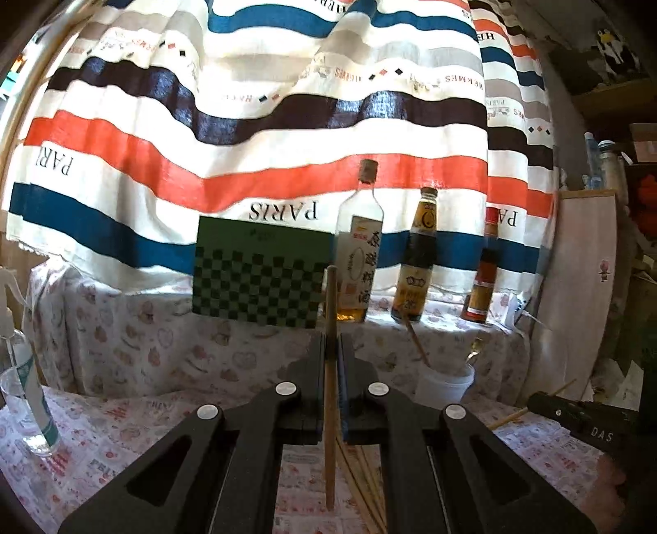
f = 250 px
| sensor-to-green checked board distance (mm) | 313 |
